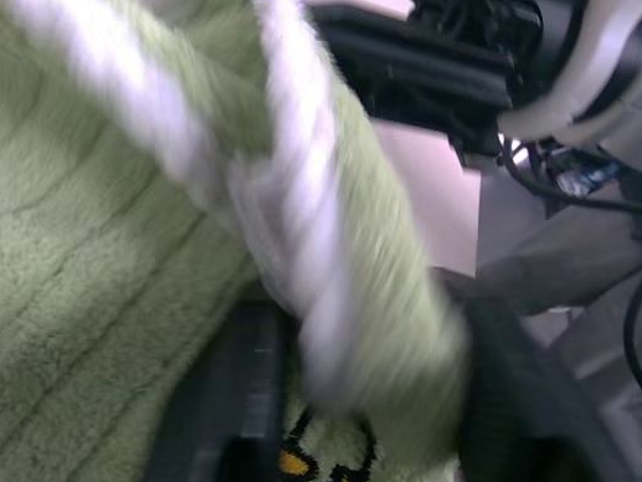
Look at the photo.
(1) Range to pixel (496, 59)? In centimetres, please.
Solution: 12.1 cm
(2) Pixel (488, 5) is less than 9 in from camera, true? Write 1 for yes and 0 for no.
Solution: 1
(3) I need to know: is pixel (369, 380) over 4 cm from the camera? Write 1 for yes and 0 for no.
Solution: 1
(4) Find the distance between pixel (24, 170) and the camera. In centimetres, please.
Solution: 9.3 cm
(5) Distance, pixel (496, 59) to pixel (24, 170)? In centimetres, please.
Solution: 10.9 cm
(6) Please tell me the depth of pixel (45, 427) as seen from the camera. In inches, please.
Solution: 2.8 in
